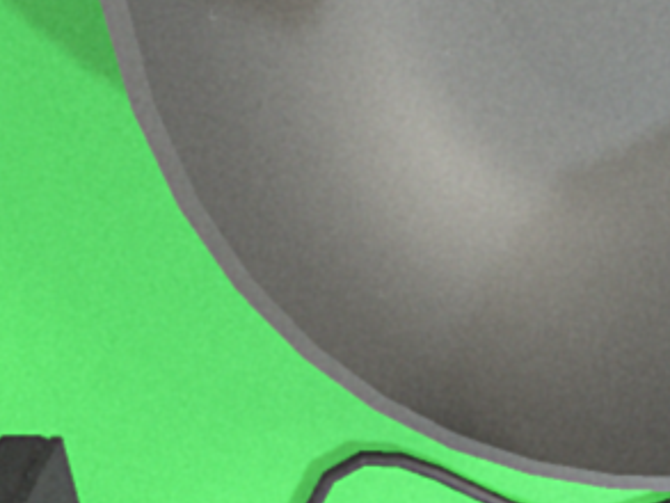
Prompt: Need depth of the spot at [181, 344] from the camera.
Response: ~7.3 inches

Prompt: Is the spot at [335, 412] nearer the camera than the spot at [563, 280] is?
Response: no

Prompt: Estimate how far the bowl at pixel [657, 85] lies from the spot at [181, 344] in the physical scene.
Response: ~4.1 inches

